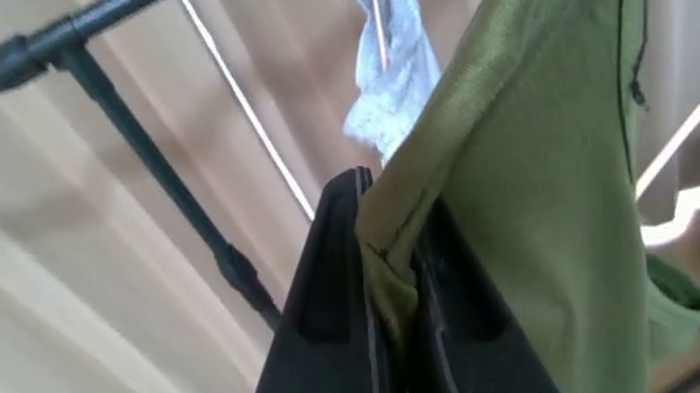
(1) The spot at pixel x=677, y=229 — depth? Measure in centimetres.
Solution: 127.6 cm
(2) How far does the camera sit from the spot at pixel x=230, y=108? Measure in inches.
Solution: 29.9 in
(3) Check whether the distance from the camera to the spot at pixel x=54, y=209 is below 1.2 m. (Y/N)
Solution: Y
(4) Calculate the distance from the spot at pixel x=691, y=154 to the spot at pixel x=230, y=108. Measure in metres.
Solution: 1.054 m
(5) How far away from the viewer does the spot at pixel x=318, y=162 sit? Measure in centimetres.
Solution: 85.0 cm
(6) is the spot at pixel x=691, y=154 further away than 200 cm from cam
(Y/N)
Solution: N
